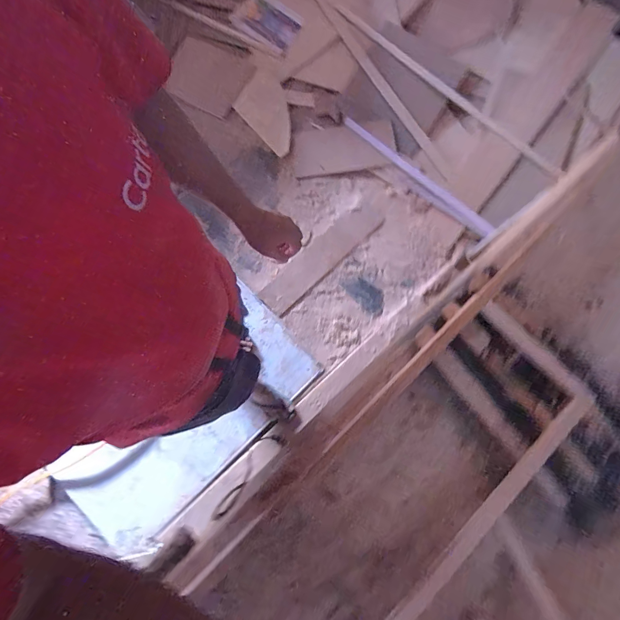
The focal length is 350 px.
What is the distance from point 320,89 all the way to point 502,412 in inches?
61.27

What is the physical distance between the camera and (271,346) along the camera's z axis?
136.7 cm

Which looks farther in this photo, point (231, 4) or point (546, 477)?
point (231, 4)

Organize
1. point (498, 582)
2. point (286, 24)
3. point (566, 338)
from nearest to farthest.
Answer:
point (498, 582) < point (566, 338) < point (286, 24)

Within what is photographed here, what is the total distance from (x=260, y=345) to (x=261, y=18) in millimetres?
1498

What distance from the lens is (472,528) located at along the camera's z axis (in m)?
0.560

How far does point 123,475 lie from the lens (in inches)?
46.97

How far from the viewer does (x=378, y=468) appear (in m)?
0.580

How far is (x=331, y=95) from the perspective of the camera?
1556mm

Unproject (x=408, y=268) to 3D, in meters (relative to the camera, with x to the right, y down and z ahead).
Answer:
(0.409, -0.175, 1.444)

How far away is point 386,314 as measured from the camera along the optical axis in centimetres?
140.6

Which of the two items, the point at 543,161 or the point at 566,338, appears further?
the point at 543,161

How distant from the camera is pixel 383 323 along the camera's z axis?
1.391 m

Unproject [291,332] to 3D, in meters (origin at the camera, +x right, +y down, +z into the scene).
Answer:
(-0.074, 0.090, 1.393)

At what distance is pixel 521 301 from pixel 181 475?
3.871 ft

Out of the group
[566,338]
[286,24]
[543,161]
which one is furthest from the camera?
[286,24]

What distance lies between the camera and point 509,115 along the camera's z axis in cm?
138.0

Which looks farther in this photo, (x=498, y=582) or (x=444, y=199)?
(x=444, y=199)

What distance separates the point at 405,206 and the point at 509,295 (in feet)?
3.143

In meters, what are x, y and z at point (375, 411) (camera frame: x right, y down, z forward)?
(0.114, 0.176, 0.601)

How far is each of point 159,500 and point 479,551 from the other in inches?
39.64

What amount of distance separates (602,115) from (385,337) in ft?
3.538

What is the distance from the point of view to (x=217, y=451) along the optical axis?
1.250m
